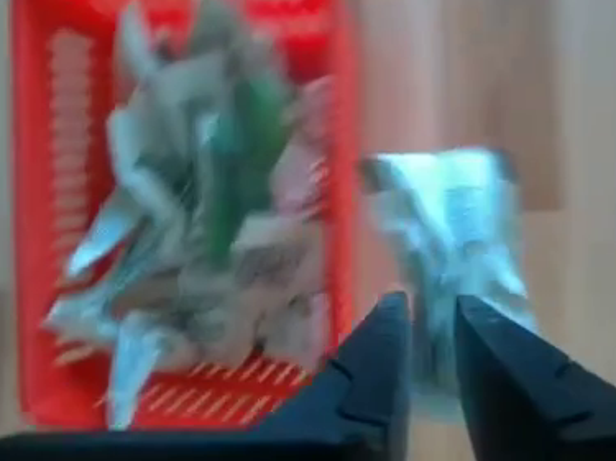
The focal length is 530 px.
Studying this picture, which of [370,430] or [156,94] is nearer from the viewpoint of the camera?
[370,430]

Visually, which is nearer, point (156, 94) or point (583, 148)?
point (583, 148)

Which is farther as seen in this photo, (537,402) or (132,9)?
(132,9)

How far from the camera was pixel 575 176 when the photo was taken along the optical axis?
0.605 feet

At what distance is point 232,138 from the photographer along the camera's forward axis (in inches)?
8.31

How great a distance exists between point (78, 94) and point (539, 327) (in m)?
0.201

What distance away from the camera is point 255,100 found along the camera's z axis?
211 millimetres

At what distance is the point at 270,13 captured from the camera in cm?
21.4

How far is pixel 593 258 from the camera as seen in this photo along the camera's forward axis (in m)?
0.183

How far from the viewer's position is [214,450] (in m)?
0.037

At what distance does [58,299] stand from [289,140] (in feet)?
0.351

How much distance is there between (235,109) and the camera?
212 mm

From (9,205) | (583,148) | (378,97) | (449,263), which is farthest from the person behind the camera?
(9,205)

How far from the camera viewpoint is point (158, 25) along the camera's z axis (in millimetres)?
221

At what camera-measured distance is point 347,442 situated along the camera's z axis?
0.037 meters

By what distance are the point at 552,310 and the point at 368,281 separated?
0.071 m

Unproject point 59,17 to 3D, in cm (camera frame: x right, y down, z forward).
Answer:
(-9.3, -8.1, 21.7)

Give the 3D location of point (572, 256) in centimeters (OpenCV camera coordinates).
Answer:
(9.7, 1.0, 18.5)

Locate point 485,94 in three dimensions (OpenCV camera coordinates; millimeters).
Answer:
(67, -52, 195)

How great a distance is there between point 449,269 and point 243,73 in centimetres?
13.0

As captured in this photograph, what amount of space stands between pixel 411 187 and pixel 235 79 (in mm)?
114

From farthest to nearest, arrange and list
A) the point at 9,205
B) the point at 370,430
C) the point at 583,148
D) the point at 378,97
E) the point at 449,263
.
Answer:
the point at 9,205, the point at 378,97, the point at 583,148, the point at 449,263, the point at 370,430

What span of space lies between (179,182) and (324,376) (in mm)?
155
